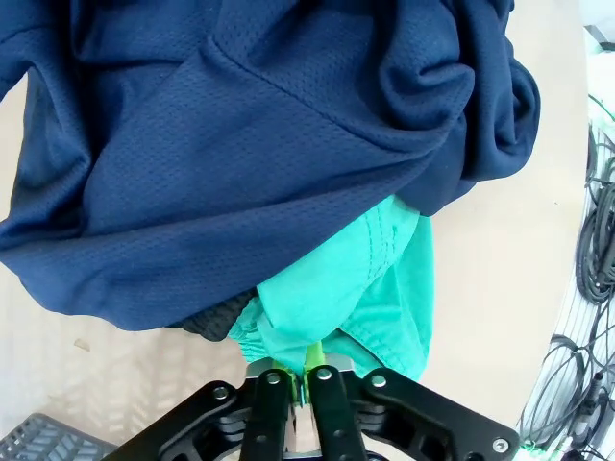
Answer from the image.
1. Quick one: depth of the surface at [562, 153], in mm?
About 281 millimetres
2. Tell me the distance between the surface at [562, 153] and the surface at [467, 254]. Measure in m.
About 0.169 metres
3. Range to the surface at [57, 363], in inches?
About 7.5 inches
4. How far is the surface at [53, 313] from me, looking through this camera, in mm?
About 191 millimetres
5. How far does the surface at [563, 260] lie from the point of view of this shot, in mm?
About 284 millimetres
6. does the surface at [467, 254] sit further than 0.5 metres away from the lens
No
